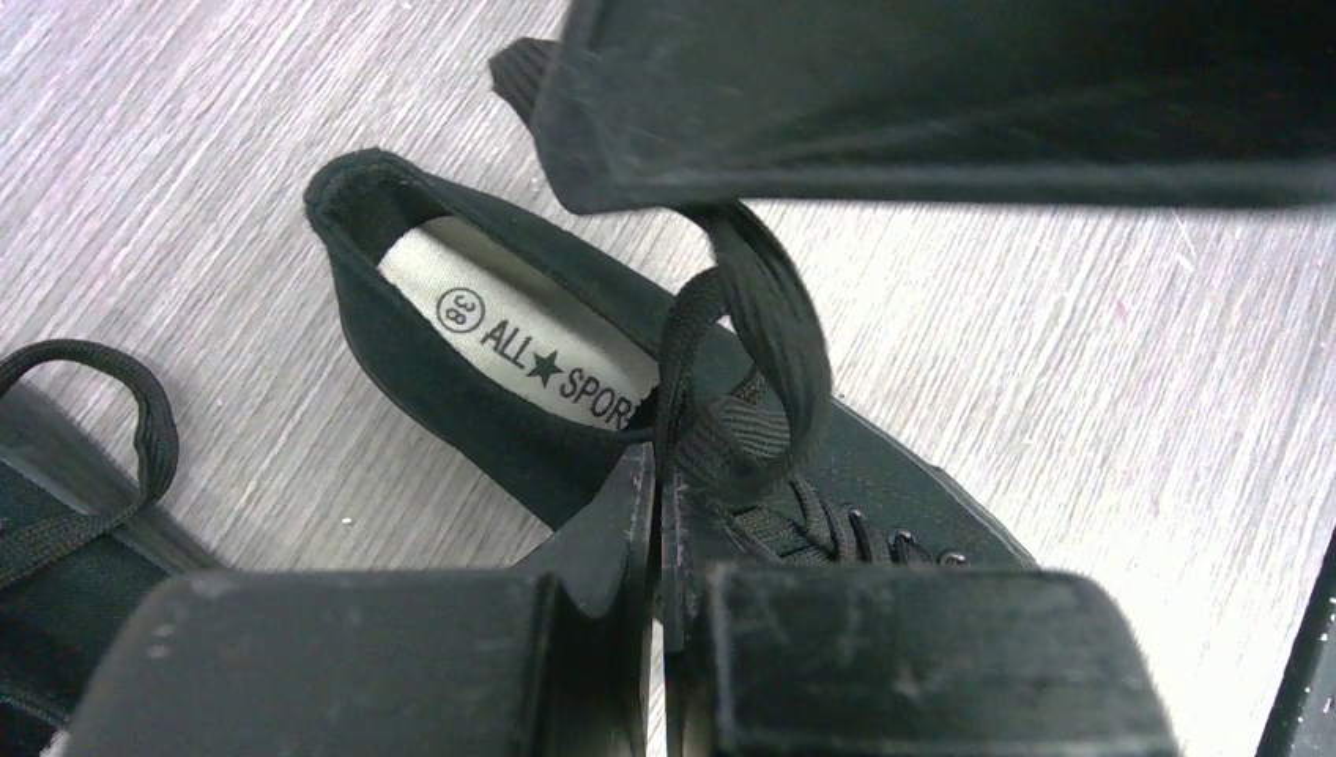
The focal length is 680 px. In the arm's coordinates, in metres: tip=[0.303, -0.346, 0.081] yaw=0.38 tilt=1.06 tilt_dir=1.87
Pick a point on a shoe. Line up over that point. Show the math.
Shoe: at (90, 548)
Going straight down, the gripper lands at: (628, 475)
Offset right in the image ~ -0.128 m
Offset up in the image ~ -0.019 m
Image right, in the arm's axes = (cos(yaw), sin(yaw)) = (cos(0.38), sin(0.38)) = (0.929, 0.371)
Image up, in the arm's axes = (-sin(yaw), cos(yaw)) = (-0.371, 0.929)
Move = offset right * image right + offset up * image up = -0.128 * (0.929, 0.371) + (-0.019) * (-0.371, 0.929) = (-0.112, -0.065) m
New position = tip + move = (0.303, -0.346) + (-0.112, -0.065) = (0.191, -0.411) m
Distance to move = sqrt((-0.112)**2 + (-0.065)**2) = 0.129 m
Lined up before the move (within 0.02 m)? 0.129 >= 0.02, so no
